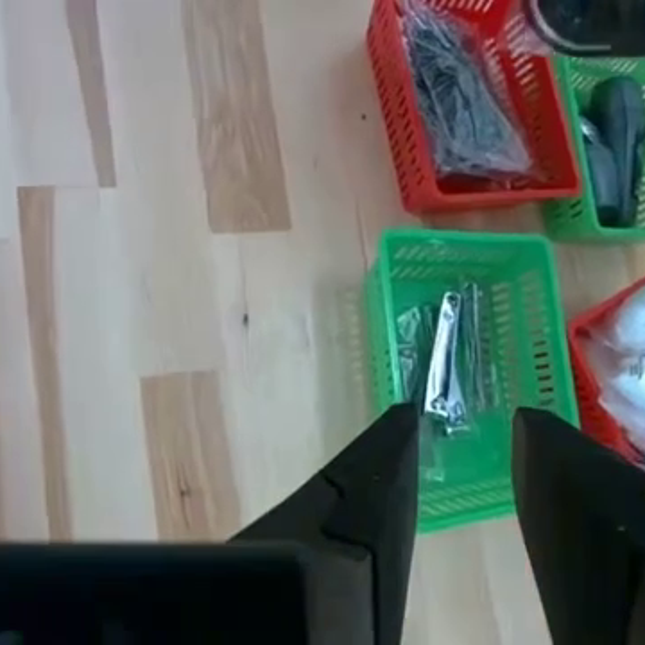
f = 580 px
(1) How far does the camera sit from the green basket at [454, 375]?
Solution: approx. 35.1 cm
